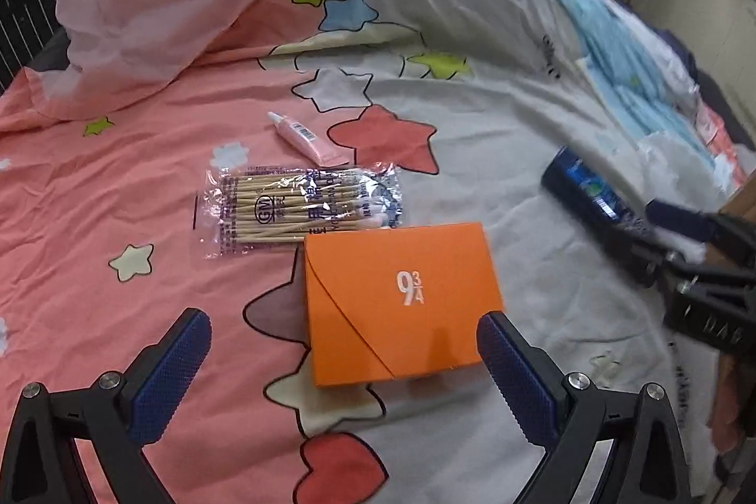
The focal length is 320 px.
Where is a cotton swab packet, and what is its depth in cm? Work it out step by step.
Pixel: (298, 207)
Edges: (196, 215), (400, 189)
Span in the image = √((400 - 196)² + (215 - 189)²) = 206 px
Physical span ≈ 13.3 cm
Depth = focal length × physical span / span in the image = 320 × 13.3 / 206 = 20.7 cm
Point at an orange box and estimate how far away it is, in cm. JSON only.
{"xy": [398, 302], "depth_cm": 14.6}
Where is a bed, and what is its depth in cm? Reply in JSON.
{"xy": [67, 228], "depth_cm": 17.6}
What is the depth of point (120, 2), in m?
0.20
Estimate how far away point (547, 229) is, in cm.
20.0
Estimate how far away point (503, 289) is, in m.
0.18
